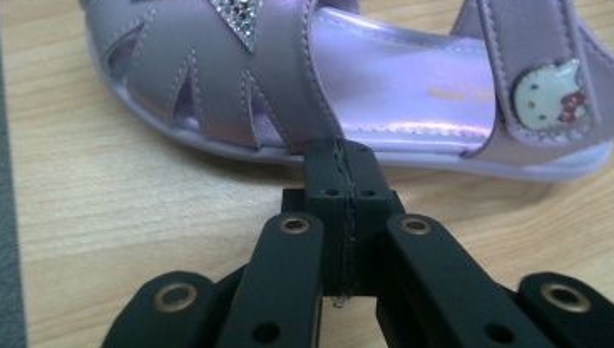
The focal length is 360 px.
From the viewpoint of this photo, the cat badge at <549, 96> is 94 mm away.
Looking through the camera, point <230, 238> is about 112 mm away.
The distance from the camera to point <589, 106> is 95 mm.
In this image, point <517, 253> is behind point <49, 213> by roughly 20 mm.
